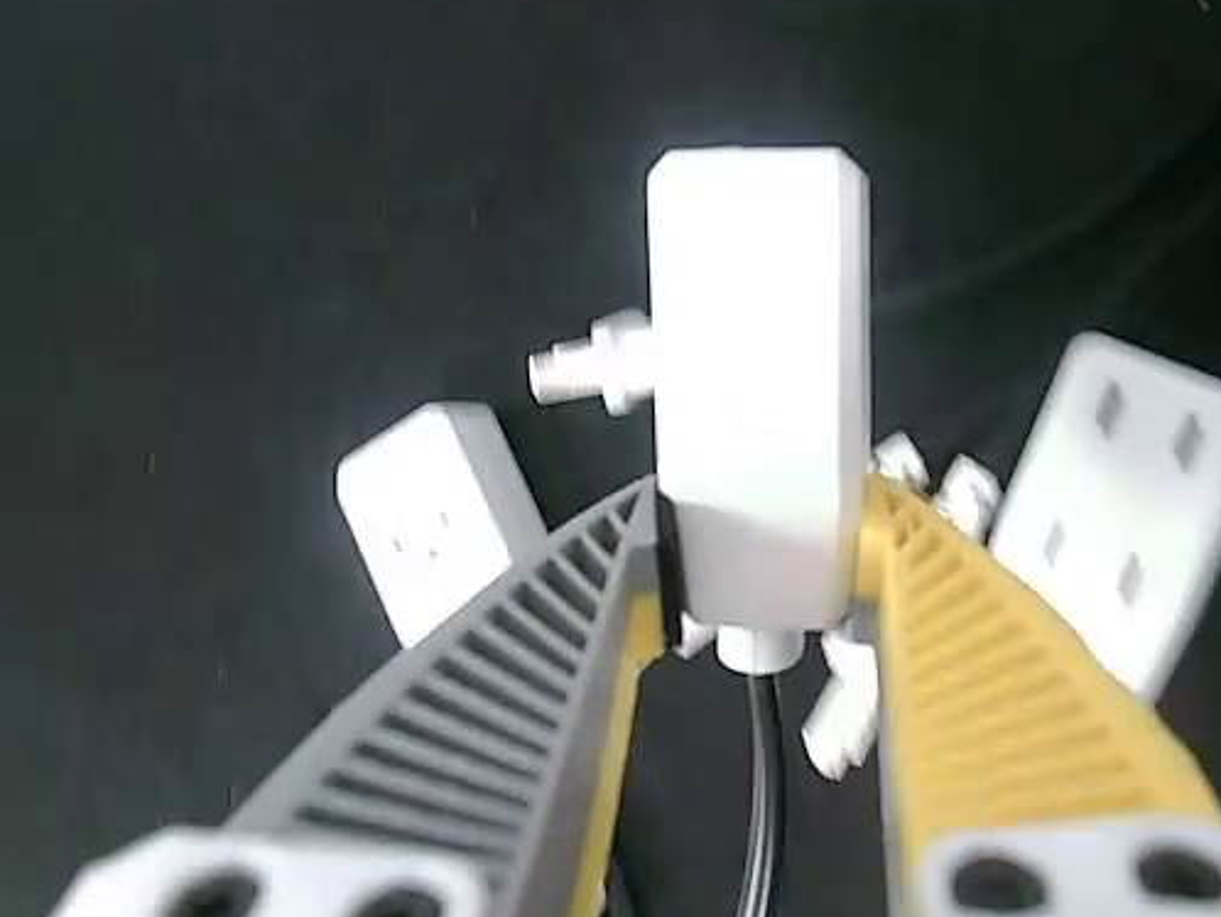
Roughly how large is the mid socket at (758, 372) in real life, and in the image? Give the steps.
Physical size ≈ 5.3 cm
Opposite edges: (758, 148), (758, 628)
Apparent size = 628 - 148 = 480 px
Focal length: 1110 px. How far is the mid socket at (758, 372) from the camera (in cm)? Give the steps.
Distance = focal length · physical size / apparent size = 1110 · 5.3 / 480 = 12.3 cm
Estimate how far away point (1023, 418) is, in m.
0.197
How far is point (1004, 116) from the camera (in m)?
0.208
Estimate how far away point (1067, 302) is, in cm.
19.7
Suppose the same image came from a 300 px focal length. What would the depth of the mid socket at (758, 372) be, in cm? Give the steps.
Distance = focal length · physical size / apparent size = 300 · 5.3 / 480 = 3.3 cm
